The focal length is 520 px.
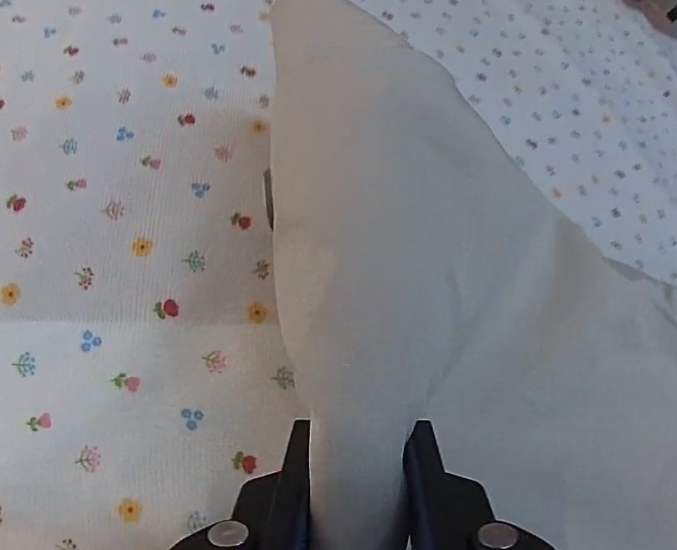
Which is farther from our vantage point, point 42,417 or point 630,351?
point 630,351

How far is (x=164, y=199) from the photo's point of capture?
6.78 inches

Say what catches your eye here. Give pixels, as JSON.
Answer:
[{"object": "large beige garment", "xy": [437, 241]}]

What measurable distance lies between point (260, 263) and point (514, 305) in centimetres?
9.9

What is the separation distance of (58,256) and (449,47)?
0.822ft

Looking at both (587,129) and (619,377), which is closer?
(619,377)

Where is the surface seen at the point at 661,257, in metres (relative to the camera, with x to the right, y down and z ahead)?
(0.205, -0.014, 0.282)

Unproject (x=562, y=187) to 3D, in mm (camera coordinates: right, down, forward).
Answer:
(126, -50, 268)

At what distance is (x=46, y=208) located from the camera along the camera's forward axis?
15.3 centimetres

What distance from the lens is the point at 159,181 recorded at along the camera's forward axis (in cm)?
17.5

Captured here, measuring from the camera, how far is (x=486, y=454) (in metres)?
0.162

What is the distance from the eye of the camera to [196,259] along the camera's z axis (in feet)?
0.547

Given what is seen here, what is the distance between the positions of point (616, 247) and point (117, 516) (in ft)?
0.910

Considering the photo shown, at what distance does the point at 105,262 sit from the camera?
154mm

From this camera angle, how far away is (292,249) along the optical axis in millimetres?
144

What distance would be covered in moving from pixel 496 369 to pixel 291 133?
109mm

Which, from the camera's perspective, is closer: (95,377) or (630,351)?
(95,377)

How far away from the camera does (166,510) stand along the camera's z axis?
0.413 feet
